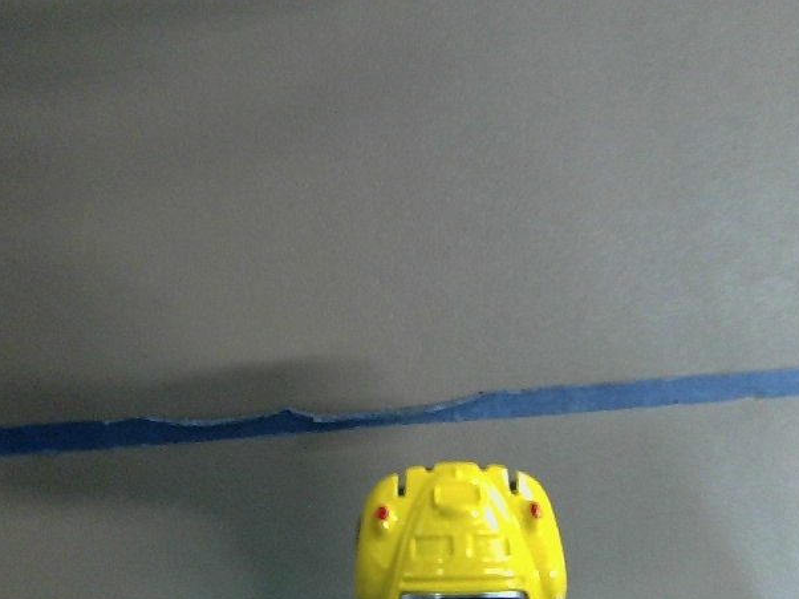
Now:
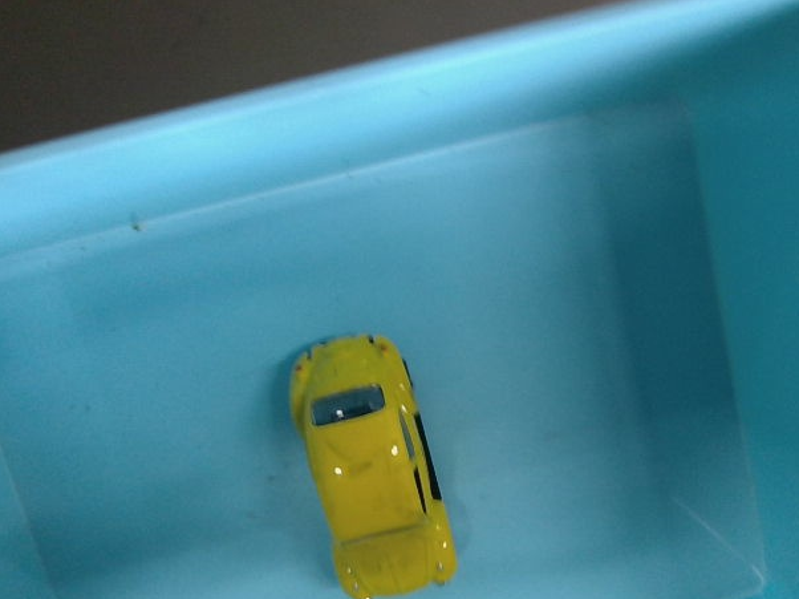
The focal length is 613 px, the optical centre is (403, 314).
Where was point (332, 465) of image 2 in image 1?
out of view
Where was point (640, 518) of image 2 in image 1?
out of view
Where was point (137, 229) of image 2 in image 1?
out of view
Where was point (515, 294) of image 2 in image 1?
out of view
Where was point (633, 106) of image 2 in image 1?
out of view
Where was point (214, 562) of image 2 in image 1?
out of view
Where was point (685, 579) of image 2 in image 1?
out of view
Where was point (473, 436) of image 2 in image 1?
out of view
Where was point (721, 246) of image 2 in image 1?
out of view
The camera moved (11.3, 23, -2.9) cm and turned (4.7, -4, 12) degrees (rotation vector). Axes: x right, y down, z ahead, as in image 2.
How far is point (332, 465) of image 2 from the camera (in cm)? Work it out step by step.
Match in image 1: out of view, so can't triangulate
Estimated depth ≈ 21.7 cm
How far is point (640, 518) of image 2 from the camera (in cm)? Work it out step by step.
Match in image 1: out of view, so can't triangulate
Estimated depth ≈ 26.0 cm
